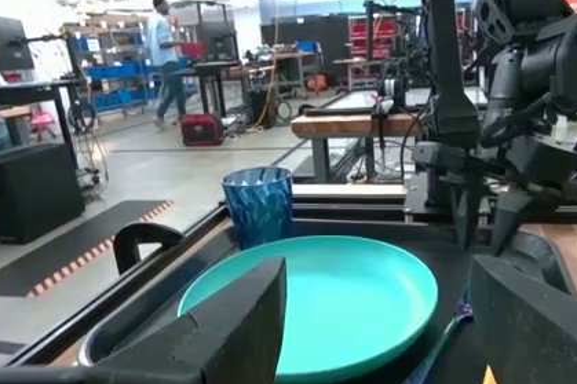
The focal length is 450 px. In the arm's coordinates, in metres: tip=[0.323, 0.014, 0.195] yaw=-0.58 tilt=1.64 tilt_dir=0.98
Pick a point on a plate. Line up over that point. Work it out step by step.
Plate: pixel (362, 288)
Spot straight below the gripper: below the image
Error right in the image ~ 0.002 m
Error up in the image ~ 0.359 m
Image right, in the arm's axes = (cos(yaw), sin(yaw)) = (cos(-0.58), sin(-0.58)) = (0.836, -0.548)
Image up, in the arm's axes = (-sin(yaw), cos(yaw)) = (0.548, 0.836)
Move = error right * image right + error up * image up = 0.002 * (0.836, -0.548) + 0.359 * (0.548, 0.836) = (0.198, 0.299) m
Goal = tip + move = (0.323, 0.014) + (0.198, 0.299) = (0.521, 0.313) m
Length of the move = sqrt(0.198**2 + 0.299**2) = 0.359 m
Lined up to begin with (within 0.02 m)? 0.359 >= 0.02, so no
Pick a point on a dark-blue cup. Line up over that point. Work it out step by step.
Dark-blue cup: pixel (259, 185)
Spot straight below the gripper: below the image
Error right in the image ~ -0.114 m
Error up in the image ~ 0.414 m
Image right, in the arm's axes = (cos(yaw), sin(yaw)) = (cos(-0.58), sin(-0.58)) = (0.836, -0.548)
Image up, in the arm's axes = (-sin(yaw), cos(yaw)) = (0.548, 0.836)
Move = error right * image right + error up * image up = -0.114 * (0.836, -0.548) + 0.414 * (0.548, 0.836) = (0.132, 0.409) m
Goal = tip + move = (0.323, 0.014) + (0.132, 0.409) = (0.455, 0.423) m
Length of the move = sqrt(0.132**2 + 0.409**2) = 0.430 m
Lined up to begin with (within 0.02 m)? 0.430 >= 0.02, so no
